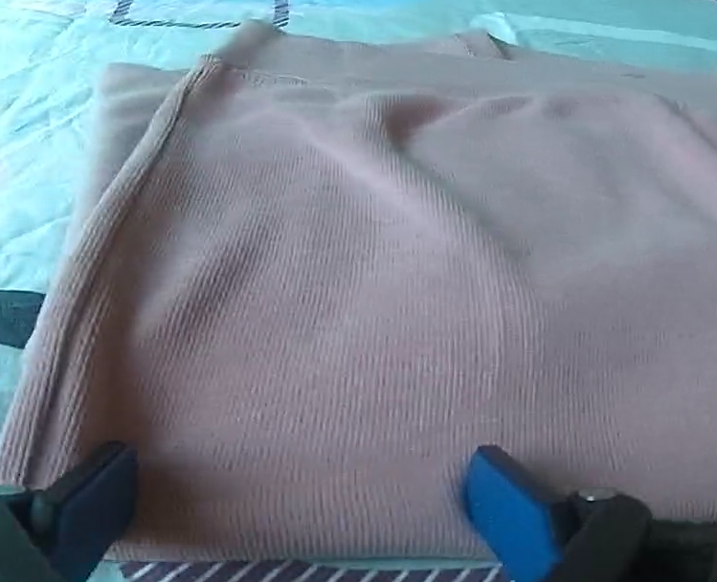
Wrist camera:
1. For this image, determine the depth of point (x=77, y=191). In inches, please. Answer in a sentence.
I'd estimate 9.1 inches.
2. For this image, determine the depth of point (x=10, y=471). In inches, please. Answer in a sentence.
I'd estimate 5.2 inches.
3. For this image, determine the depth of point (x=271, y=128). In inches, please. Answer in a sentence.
I'd estimate 10.4 inches.
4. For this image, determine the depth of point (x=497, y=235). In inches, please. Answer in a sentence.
I'd estimate 8.3 inches.
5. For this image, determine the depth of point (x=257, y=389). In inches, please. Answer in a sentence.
I'd estimate 6.7 inches.
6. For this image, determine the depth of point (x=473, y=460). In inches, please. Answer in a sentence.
I'd estimate 5.7 inches.
